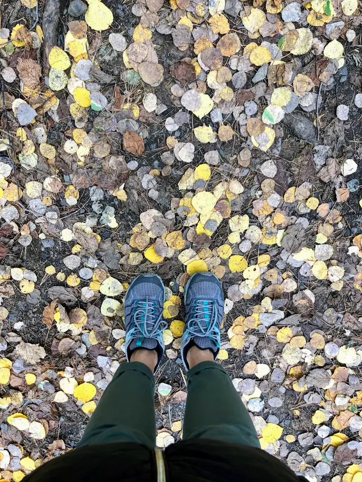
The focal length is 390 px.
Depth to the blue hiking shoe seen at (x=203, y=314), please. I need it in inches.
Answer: 39.5 in
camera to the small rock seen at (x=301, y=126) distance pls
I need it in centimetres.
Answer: 99.0 cm
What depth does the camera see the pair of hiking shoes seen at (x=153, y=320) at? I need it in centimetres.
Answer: 101.6 cm
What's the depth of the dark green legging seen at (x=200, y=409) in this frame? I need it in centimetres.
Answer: 78.9 cm
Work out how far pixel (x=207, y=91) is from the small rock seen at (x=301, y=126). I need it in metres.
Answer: 0.254 m
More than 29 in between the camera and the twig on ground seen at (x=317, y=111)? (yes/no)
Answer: yes
